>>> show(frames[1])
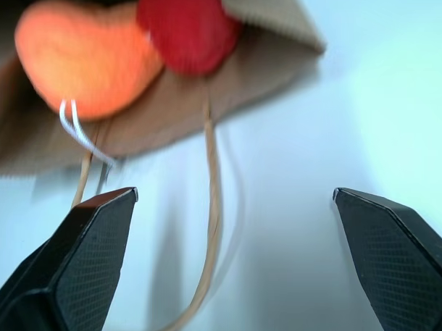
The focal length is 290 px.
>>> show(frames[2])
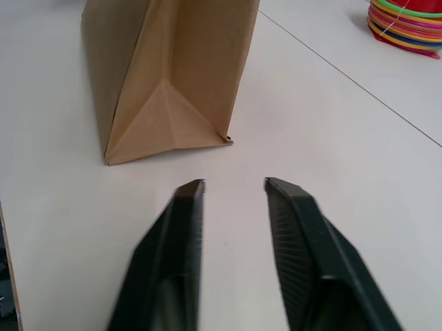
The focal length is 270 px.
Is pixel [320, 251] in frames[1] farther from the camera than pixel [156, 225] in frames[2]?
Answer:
Yes.
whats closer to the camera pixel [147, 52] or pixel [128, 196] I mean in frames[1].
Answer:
Pixel [128, 196].
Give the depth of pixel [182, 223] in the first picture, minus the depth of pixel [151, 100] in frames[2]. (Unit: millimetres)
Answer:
-89 millimetres.
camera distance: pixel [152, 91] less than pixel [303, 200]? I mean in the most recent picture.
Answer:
No.
